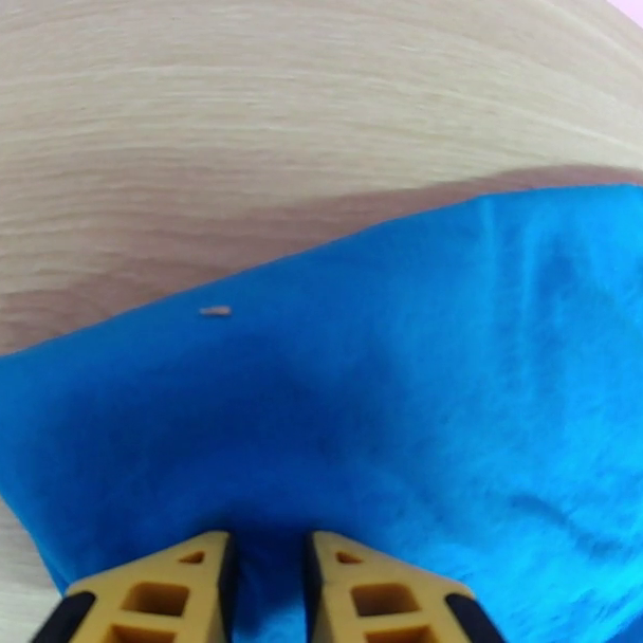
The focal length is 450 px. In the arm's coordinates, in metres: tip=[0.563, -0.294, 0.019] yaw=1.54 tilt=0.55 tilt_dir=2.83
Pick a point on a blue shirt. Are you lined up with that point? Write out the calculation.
Blue shirt: at (387, 402)
Going straight down, the gripper lands at: (274, 547)
Offset right in the image ≈ 0.025 m
Offset up in the image ≈ 0.033 m
Image right, in the arm's axes = (cos(yaw), sin(yaw)) = (cos(1.54), sin(1.54)) = (0.031, 1.000)
Image up, in the arm's axes = (-sin(yaw), cos(yaw)) = (-1.000, 0.031)
Move = offset right × image right + offset up × image up = 0.025 × (0.031, 1.000) + 0.033 × (-1.000, 0.031) = (-0.032, 0.026) m
New position = tip + move = (0.563, -0.294) + (-0.032, 0.026) = (0.531, -0.268) m
Distance to move = √((-0.032)² + 0.026²) = 0.041 m
Lined up (within 0.02 m)? 0.041 ≥ 0.02, so no
